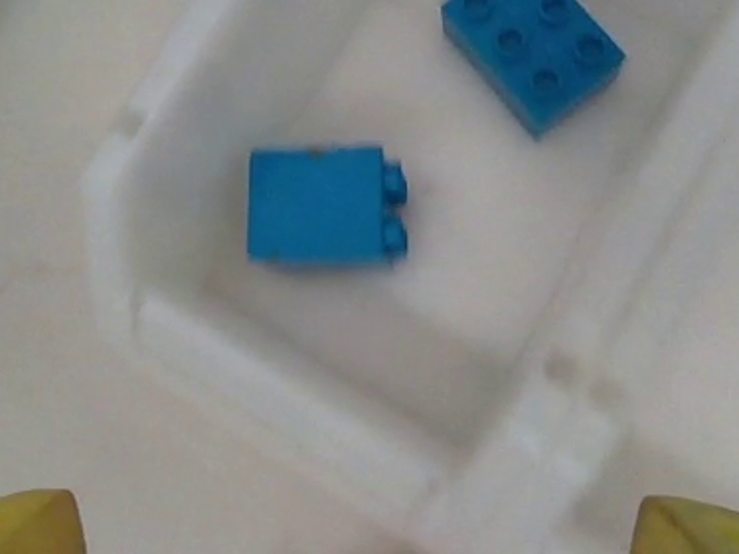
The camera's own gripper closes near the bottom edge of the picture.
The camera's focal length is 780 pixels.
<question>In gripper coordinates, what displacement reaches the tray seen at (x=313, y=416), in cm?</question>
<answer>In the gripper's own frame, the offset from the fingertips to the tray seen at (x=313, y=416) is 1.2 cm to the left, 5.5 cm down and 9.0 cm forward.</answer>
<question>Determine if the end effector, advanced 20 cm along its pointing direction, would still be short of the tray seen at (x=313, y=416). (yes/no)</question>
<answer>No.</answer>
